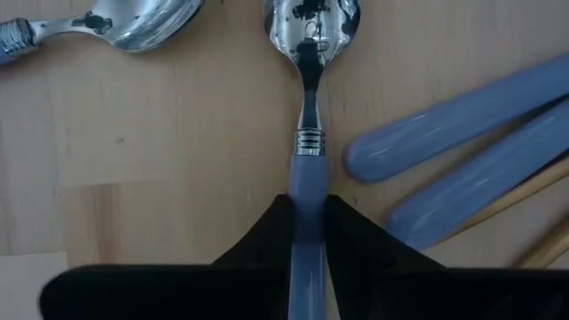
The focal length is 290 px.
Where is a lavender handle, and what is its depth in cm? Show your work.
Location: (396, 147)
Opposite edges: (453, 99), (468, 138)
Size in pixels = √((468 − 453)² + (138 − 99)²) = 42 px
Actual size ≈ 1.2 cm
Depth = focal length × actual size / size in pixels = 290 × 1.2 / 42 = 8.3 cm
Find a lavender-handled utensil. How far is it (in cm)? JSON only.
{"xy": [311, 27], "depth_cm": 8.4}
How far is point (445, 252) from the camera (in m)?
0.095
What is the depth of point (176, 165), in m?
0.088
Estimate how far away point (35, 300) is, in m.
0.099
